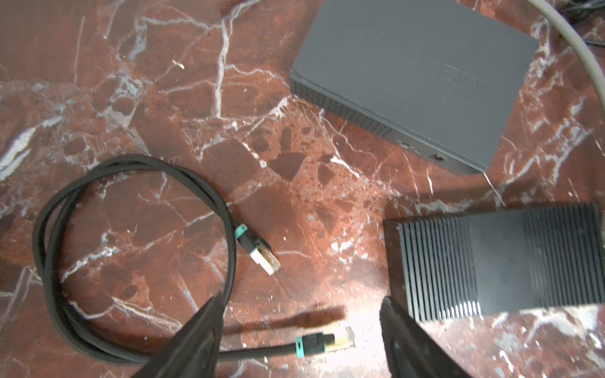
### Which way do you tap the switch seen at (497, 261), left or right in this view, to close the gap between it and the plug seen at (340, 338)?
left

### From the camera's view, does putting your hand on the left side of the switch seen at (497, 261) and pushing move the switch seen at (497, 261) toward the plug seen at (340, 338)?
no

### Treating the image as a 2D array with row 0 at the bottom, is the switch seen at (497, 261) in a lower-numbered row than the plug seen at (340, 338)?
no

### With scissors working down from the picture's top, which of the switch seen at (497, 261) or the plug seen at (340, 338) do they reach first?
the switch

